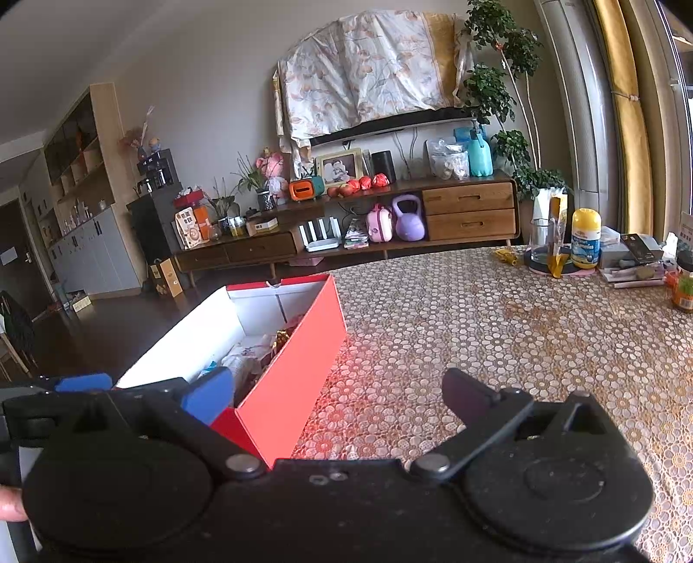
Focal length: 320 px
Point [274, 275] sits 2.22 m from the camera.
Relative to the camera, point [335, 228] sits at a depth of 2.04 m.
With point [482, 63] set to zero depth, point [293, 147] sits at 0.61 m.
